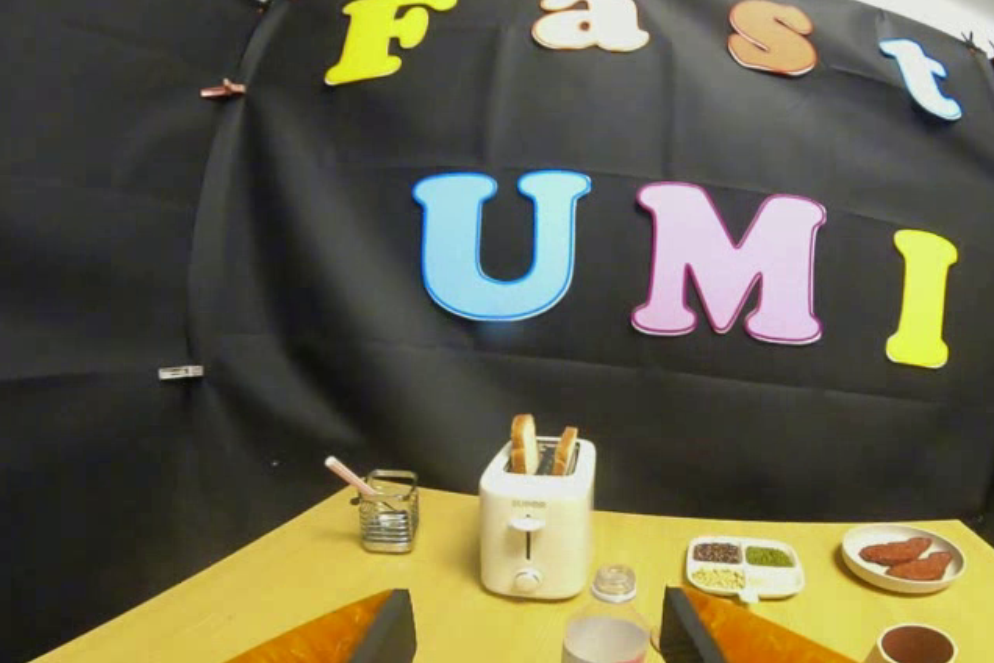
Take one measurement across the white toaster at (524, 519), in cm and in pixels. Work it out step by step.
Physical span ≈ 12.8 cm
Endpoints: (480, 519), (591, 519)
Span in pixels = 591 − 480 = 111 px
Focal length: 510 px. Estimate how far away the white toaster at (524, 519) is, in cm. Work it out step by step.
Distance = focal length × physical span / span in pixels = 510 × 12.8 / 111 = 58.8 cm
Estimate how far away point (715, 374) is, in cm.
87.9
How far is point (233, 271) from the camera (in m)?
0.933
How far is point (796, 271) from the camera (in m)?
0.834
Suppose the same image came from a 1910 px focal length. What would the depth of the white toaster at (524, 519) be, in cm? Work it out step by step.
Distance = focal length × physical span / span in pixels = 1910 × 12.8 / 111 = 220.3 cm
